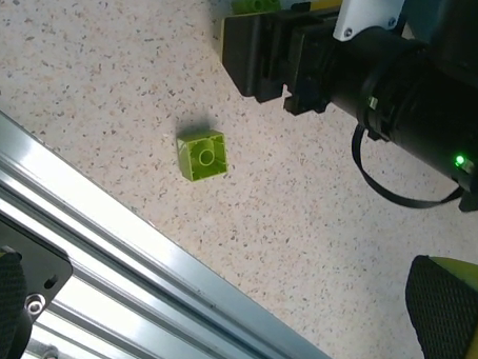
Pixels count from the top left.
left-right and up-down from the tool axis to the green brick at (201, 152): left 0.011m, then down 0.086m
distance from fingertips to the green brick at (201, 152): 0.217m
